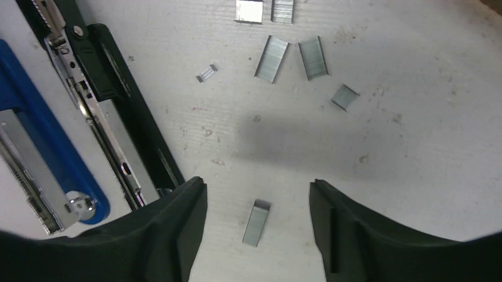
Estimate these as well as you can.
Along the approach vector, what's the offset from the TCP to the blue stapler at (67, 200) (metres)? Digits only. 0.022
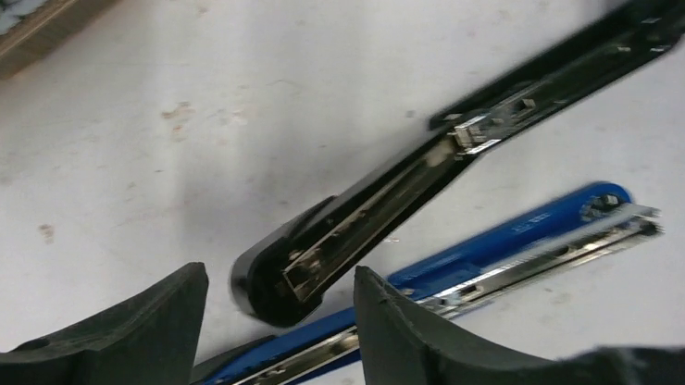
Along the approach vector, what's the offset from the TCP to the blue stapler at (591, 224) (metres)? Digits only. 0.060
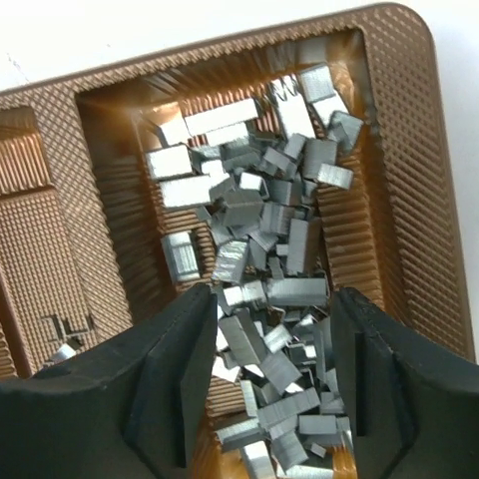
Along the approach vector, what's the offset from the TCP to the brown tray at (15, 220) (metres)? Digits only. 0.053
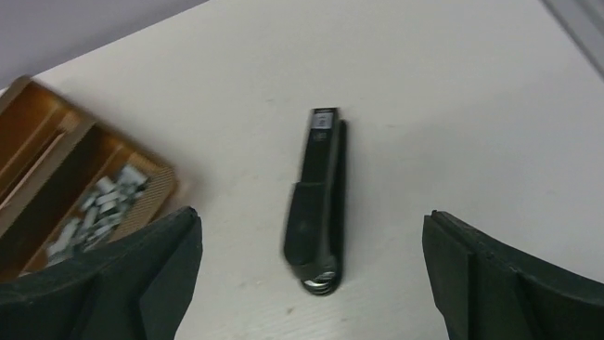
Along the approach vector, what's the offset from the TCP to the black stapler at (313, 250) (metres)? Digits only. 0.046
